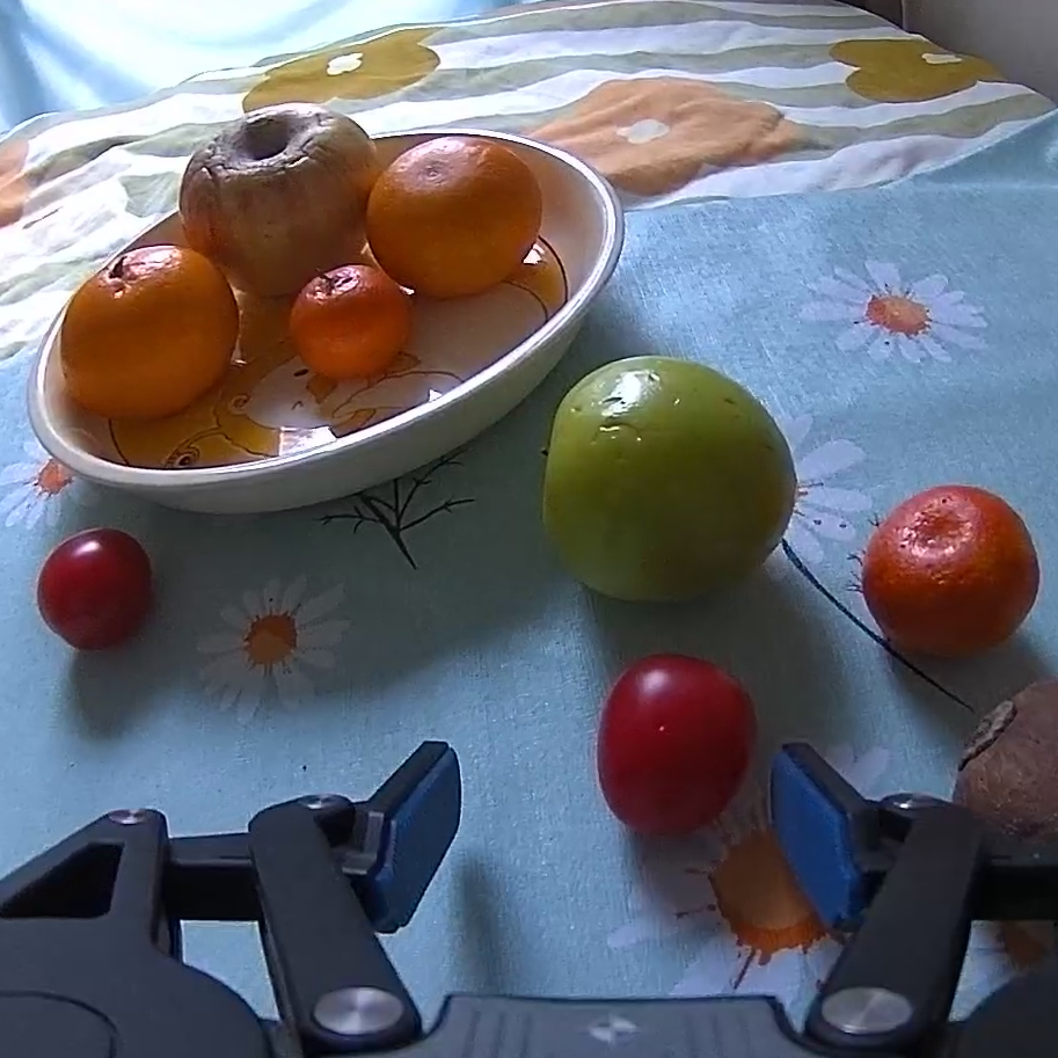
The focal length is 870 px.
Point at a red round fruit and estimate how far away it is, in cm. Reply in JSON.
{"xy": [672, 720], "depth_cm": 15.6}
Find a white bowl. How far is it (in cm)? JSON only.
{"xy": [460, 348], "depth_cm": 25.9}
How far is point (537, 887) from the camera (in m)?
0.160
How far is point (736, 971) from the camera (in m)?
0.147
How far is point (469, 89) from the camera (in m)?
0.869
